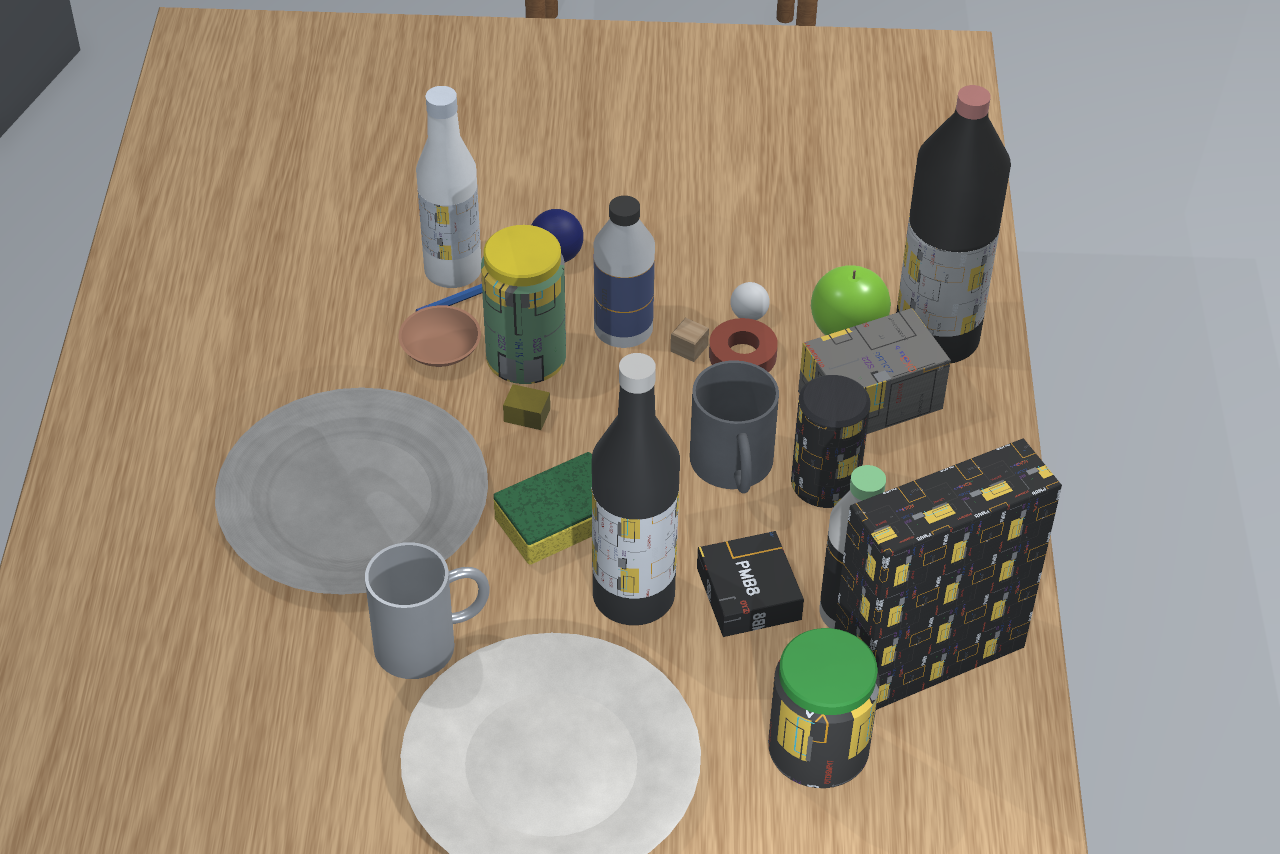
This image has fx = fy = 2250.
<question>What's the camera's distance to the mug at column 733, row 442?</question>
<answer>2.10 metres</answer>
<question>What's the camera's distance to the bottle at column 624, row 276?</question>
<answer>2.20 metres</answer>
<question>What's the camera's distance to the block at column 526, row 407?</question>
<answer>2.18 metres</answer>
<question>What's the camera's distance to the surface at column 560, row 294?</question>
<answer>2.17 metres</answer>
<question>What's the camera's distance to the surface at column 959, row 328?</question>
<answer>2.23 metres</answer>
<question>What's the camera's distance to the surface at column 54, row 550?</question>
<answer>2.09 metres</answer>
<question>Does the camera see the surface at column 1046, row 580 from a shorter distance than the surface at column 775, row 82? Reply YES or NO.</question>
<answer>YES</answer>
